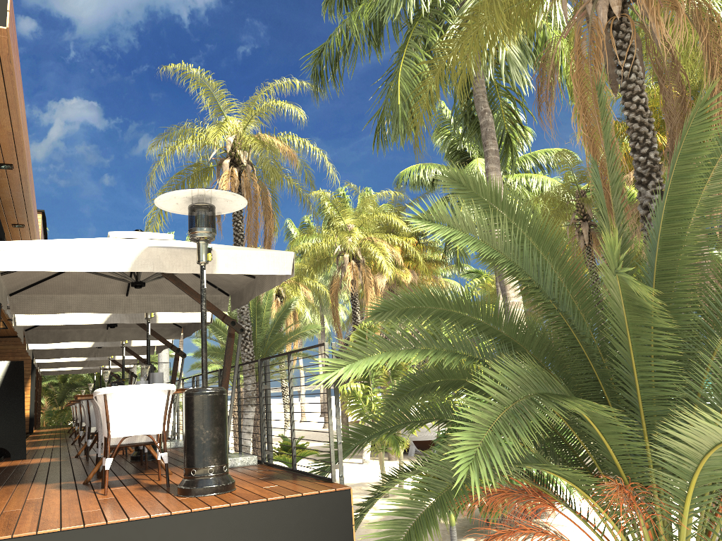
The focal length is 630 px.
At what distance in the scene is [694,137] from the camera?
12.7 feet

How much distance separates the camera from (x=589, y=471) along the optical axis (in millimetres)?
5181

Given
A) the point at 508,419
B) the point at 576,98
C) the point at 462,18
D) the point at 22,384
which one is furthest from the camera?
the point at 22,384

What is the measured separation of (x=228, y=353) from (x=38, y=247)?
7.18 feet

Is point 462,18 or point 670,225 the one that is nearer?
point 670,225

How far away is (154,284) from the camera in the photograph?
708cm

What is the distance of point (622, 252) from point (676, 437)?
1435 mm

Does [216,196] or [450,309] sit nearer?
[216,196]

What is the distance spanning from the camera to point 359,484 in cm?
1589

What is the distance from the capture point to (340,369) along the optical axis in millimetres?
4543

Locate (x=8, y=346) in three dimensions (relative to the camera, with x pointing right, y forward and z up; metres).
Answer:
(-10.94, 19.38, -2.72)

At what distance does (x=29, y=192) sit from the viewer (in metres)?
6.85

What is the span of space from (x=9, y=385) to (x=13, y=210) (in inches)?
122

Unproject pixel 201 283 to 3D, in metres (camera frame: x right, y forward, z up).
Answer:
(-1.20, 4.69, -0.19)

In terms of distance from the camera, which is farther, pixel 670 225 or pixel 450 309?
pixel 450 309

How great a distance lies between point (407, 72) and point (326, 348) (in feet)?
31.0

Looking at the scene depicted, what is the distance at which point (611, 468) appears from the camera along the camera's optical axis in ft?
14.9

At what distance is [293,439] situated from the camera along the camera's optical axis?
5.21 meters

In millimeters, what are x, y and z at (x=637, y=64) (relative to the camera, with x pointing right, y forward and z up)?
(3310, 7476, 2324)

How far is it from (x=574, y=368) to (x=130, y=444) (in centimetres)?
378

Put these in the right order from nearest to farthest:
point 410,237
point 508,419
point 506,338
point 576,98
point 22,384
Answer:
point 508,419 < point 506,338 < point 576,98 < point 22,384 < point 410,237

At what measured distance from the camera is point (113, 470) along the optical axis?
20.9ft

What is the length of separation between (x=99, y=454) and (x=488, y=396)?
148 inches
